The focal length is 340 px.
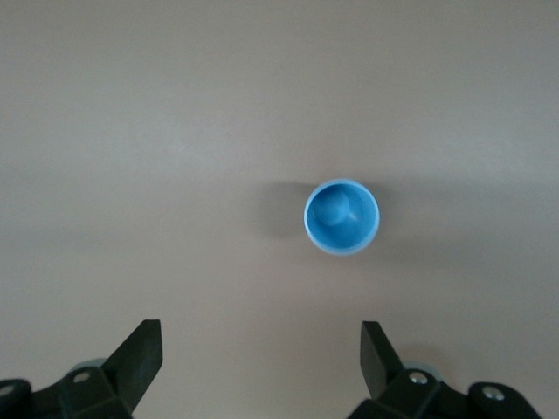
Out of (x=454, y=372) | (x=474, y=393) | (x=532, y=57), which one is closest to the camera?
(x=474, y=393)

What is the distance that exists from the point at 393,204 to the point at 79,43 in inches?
19.07

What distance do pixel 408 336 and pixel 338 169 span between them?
27.0 cm

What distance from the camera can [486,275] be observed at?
0.49 meters

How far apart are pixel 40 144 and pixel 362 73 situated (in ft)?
1.51

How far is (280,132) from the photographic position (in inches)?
18.36

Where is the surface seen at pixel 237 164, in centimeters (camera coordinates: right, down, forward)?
(-6.3, -6.8, 47.3)

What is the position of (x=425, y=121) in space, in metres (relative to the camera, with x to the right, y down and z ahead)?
(0.196, -0.125, 0.461)

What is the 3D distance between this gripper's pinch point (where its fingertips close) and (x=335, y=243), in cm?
24.7

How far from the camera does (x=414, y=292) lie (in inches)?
19.42

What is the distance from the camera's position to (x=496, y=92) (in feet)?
1.49

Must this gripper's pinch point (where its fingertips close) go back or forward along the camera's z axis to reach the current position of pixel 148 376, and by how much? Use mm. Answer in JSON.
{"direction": "back", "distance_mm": 26}

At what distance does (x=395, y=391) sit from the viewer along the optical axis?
101 millimetres

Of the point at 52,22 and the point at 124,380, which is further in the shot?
the point at 52,22

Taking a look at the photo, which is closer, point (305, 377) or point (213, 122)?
point (213, 122)

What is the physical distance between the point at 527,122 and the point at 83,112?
612 mm

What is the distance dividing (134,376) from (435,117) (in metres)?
0.47

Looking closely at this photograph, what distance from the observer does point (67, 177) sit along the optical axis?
1.572 feet

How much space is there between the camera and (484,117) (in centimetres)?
45.9

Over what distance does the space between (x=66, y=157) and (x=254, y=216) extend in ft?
0.91

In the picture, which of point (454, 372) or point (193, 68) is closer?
point (193, 68)

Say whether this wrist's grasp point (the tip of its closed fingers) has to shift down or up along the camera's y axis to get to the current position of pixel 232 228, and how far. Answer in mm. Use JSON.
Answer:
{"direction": "up", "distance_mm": 41}

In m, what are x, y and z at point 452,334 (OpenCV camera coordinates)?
(0.253, 0.181, 0.500)

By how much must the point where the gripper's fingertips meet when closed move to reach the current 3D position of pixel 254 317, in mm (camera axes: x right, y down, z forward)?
(-31, 92, 338)

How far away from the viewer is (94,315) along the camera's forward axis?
0.51m

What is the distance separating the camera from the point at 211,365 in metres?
0.51

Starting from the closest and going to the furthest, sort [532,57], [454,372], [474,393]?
[474,393] < [532,57] < [454,372]
